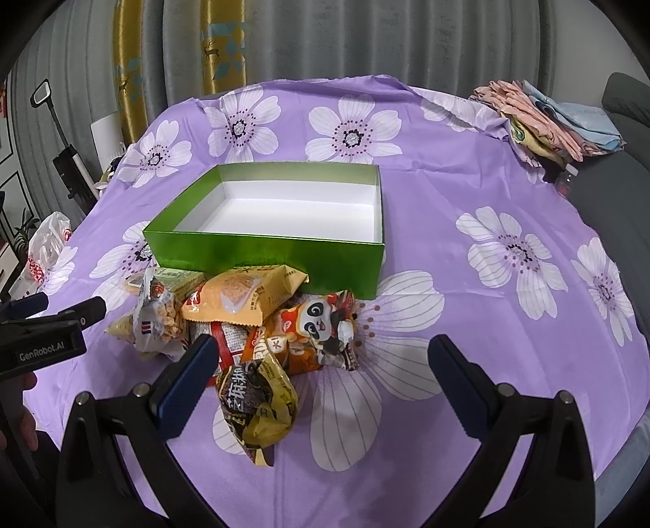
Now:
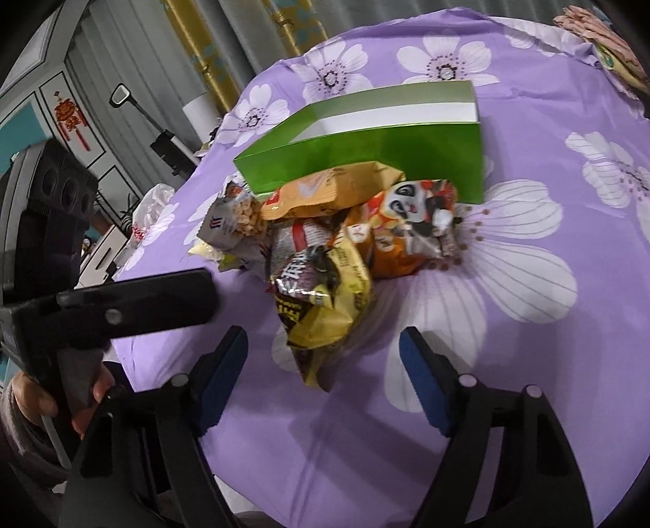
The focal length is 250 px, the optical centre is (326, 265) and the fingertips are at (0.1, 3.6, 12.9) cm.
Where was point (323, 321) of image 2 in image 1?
[265, 425]
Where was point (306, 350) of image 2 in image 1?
[256, 446]
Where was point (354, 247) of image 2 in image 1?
[275, 359]
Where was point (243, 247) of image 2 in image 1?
[169, 346]
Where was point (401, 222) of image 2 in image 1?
[314, 341]
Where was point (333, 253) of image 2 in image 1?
[262, 368]
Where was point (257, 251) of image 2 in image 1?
[180, 347]
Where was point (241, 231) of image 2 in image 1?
[168, 334]
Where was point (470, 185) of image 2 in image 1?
[365, 286]
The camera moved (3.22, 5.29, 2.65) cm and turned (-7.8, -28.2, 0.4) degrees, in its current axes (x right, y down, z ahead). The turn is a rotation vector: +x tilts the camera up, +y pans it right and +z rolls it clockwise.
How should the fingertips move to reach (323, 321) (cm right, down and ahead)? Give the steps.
Same point in image 1: (265, 425)
Lens distortion: too large to triangulate
Depth by eye ≈ 10.9 cm
Right of the camera = (x - centre x) × depth / focal length = (323 - 326) × 10.9 / 250 = -0.1 cm
Down from the camera = (y - centre y) × depth / focal length = (321 - 265) × 10.9 / 250 = 2.4 cm
From the fingertips = (right, down, depth) - fingertips = (-0.1, 2.4, 10.9) - (0.1, 3.6, 12.9) = (-0.2, -1.2, -2.0) cm
Would closing now pinch that exact spot? maybe
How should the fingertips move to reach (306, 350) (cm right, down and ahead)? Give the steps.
Same point in image 1: (256, 446)
Lens distortion: too large to triangulate
Depth by eye ≈ 11.8 cm
Right of the camera ≈ -1.0 cm
Down from the camera ≈ 4.2 cm
From the fingertips = (right, down, depth) - fingertips = (-1.0, 4.2, 11.8) - (0.1, 3.6, 12.9) = (-1.1, 0.6, -1.1) cm
Would closing now pinch that exact spot? yes
